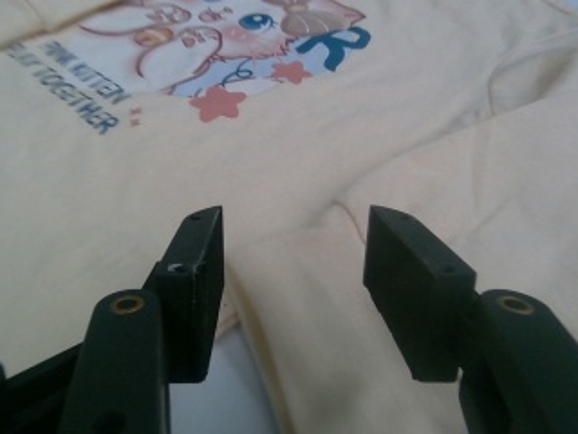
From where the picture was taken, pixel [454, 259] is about 0.077 meters away.
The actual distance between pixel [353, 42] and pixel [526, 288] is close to 0.167 meters.
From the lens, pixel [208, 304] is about 0.079 meters away.
